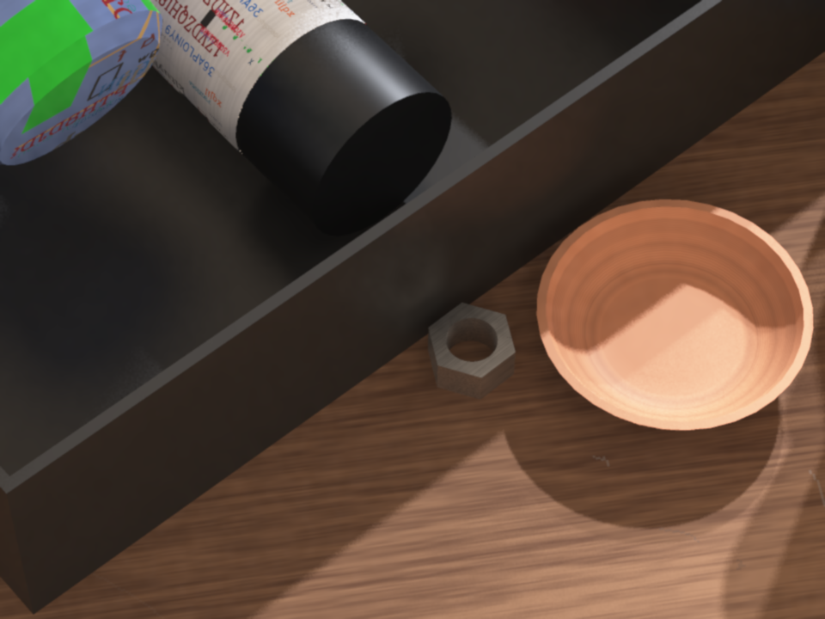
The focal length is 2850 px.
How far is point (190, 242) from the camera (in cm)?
95.5
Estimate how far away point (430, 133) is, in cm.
94.4
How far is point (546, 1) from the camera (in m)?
1.01
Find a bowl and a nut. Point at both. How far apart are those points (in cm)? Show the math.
Bowl: pixel (675, 315), depth: about 93.9 cm
Nut: pixel (471, 329), depth: about 93.2 cm
Offset in the image plane: about 6.7 cm
Depth offset = 93.9 - 93.2 = 0.7 cm
Total distance = sqrt(offset in the image plane^2 + depth offset^2) = sqrt(6.7^2 + 0.7^2) = 6.7 cm
